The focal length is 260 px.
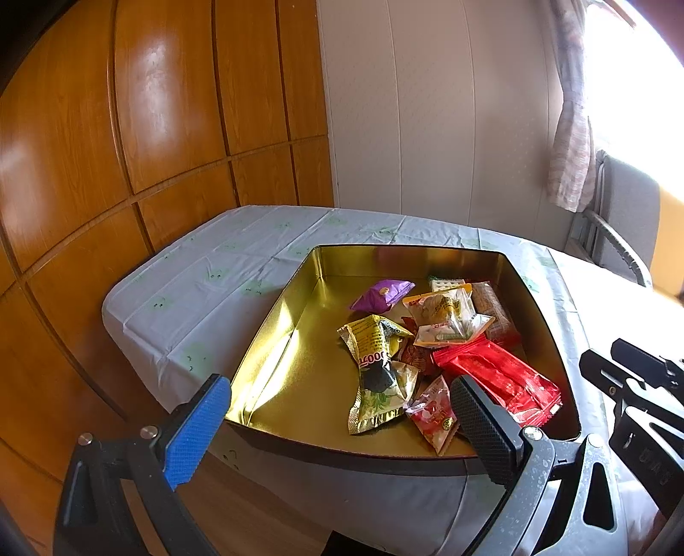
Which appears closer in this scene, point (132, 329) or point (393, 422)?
point (393, 422)

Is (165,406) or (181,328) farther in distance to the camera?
(181,328)

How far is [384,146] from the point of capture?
1240 millimetres

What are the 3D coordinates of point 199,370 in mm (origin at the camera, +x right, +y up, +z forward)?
(-160, -82, 258)

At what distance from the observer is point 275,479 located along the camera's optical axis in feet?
0.574

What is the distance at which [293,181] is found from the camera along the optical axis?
1.142 metres

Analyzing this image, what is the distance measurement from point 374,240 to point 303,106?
3.407 feet

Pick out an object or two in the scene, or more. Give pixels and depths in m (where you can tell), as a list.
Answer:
- small pink packet [432, 417]: 0.178 m
- clear orange-edged packet [449, 317]
- crumpled gold packet [378, 372]: 0.204 m
- purple packet [383, 294]: 0.280 m
- red packet [500, 381]: 0.168 m
- gold tin [299, 338]: 0.293 m

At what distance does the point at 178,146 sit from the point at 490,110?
133.3 cm

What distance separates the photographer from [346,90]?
1108 millimetres

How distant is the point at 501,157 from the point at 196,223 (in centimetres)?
137.6

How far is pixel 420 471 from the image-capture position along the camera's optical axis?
0.491 feet

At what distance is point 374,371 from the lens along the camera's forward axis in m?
0.206

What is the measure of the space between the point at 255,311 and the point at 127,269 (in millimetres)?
506

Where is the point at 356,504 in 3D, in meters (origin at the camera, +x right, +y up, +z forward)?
(0.012, -0.154, 0.150)

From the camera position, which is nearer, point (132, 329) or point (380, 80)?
point (132, 329)

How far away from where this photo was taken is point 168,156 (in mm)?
556

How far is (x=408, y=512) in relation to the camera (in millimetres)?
139
